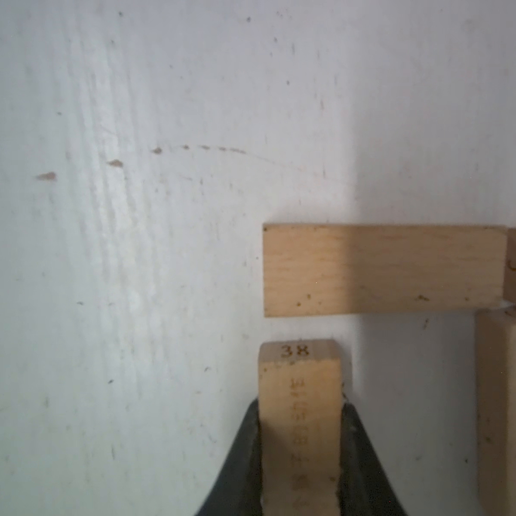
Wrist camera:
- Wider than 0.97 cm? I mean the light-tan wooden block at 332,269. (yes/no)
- Yes
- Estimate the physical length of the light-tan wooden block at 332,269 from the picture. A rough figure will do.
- 7 cm
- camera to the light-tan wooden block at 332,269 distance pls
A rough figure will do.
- 8 cm
